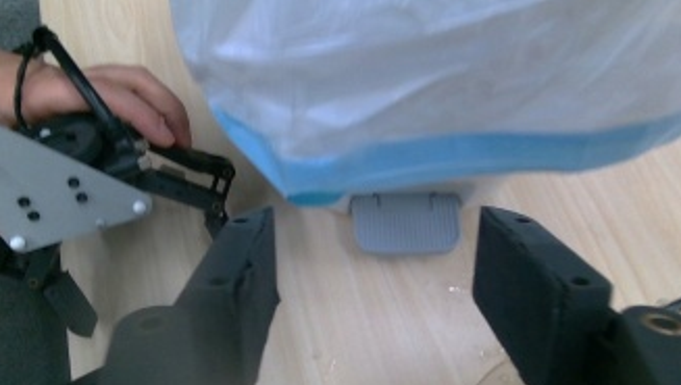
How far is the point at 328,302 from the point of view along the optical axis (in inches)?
11.62

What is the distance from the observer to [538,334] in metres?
0.077

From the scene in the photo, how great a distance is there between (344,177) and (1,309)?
1.173ft

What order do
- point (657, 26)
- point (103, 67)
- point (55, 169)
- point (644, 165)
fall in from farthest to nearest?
point (644, 165) → point (103, 67) → point (55, 169) → point (657, 26)

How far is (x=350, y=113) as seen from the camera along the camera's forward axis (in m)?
0.138

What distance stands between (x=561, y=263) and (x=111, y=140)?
211 mm

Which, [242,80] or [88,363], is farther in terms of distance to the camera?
[88,363]

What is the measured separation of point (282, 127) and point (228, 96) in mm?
28

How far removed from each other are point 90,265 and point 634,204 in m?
0.385

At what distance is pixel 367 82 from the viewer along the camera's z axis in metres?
0.129

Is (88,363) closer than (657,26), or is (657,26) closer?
(657,26)

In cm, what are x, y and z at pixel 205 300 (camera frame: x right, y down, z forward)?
(-2.2, 1.7, 7.1)

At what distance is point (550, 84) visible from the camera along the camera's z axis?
134mm

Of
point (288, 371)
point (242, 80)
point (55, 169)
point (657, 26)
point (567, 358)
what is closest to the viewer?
point (567, 358)

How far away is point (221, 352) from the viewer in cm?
7.3

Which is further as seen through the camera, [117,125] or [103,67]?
[103,67]

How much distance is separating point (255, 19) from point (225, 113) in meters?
0.072

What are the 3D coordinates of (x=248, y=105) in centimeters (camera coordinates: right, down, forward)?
(-3.2, -3.0, 15.8)

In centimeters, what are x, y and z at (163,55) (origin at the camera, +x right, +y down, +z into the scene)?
(-14.8, -11.5, 38.1)

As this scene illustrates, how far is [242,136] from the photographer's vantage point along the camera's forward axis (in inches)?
7.73

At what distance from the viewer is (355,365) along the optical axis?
27.9 centimetres

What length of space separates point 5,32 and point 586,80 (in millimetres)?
1566

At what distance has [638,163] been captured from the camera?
339 millimetres
